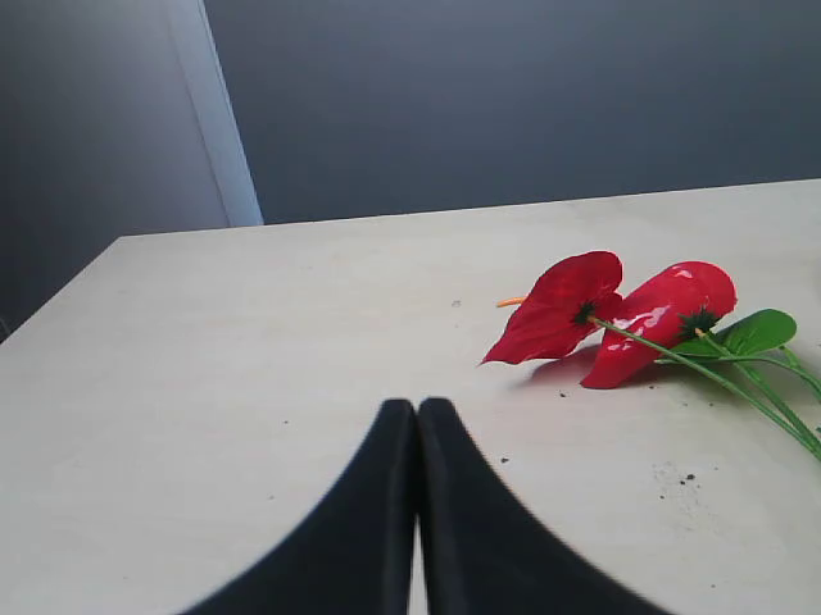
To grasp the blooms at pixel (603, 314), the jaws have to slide right.
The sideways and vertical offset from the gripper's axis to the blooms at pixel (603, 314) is 13 cm right and 10 cm down.
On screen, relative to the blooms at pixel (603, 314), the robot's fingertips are lower.
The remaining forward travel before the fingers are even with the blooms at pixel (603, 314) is 29 cm.
